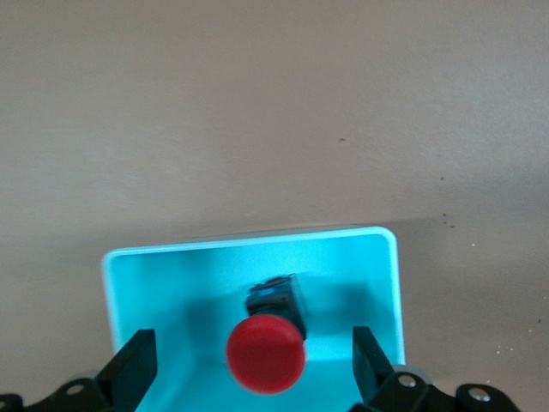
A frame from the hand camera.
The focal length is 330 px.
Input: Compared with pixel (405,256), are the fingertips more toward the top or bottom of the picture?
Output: bottom
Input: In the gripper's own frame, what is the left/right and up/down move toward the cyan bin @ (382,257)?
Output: right: 6.4cm, up: 3.7cm
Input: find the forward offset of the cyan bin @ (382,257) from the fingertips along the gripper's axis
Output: 1.0cm
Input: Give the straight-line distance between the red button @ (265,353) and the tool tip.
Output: 1.4cm
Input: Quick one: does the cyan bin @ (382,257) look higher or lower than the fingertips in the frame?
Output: higher
